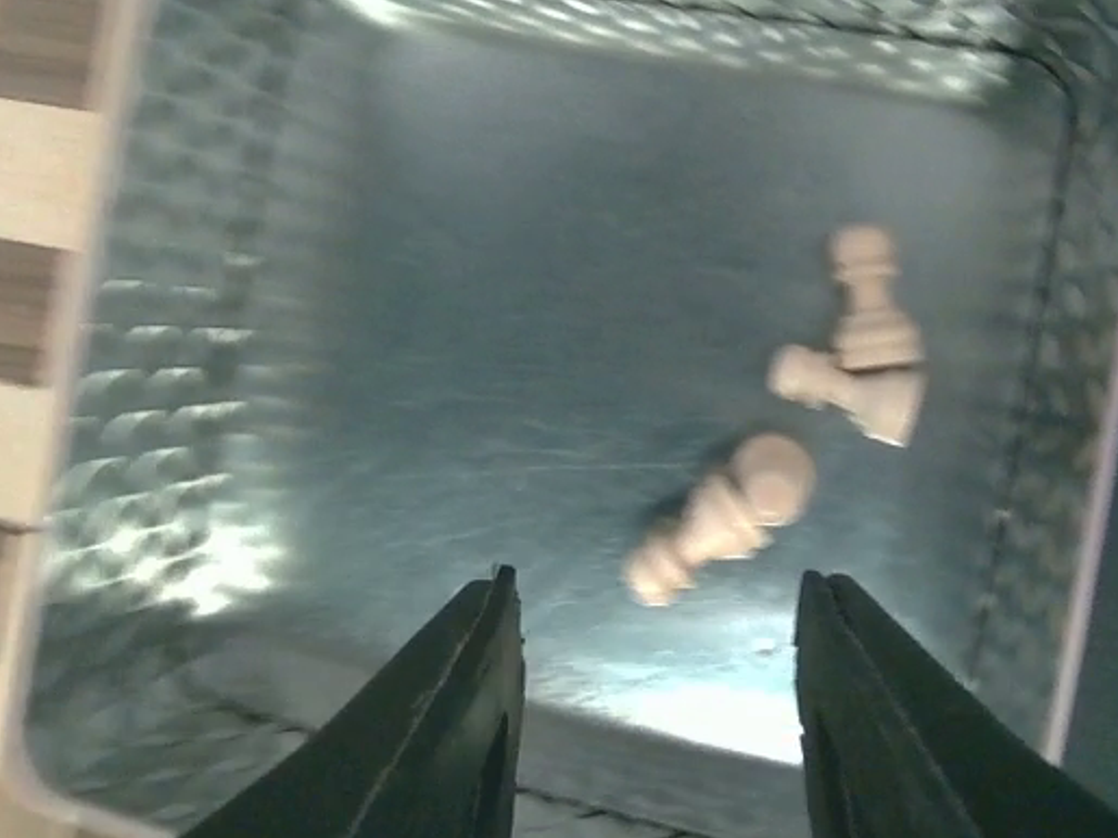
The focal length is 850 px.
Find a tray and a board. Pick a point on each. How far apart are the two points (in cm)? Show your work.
Tray: at (1082, 348), depth ≈ 14.1 cm
Board: at (3, 305), depth ≈ 17.5 cm
Difference in the image plane ≈ 20.6 cm
Depth difference = 17.5 - 14.1 = 3.4 cm
Total distance = √(difference in the image plane² + depth difference²) = √(20.6² + 3.4²) = 20.9 cm
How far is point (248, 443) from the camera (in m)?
0.189
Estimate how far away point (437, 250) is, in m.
0.184
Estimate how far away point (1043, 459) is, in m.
0.149
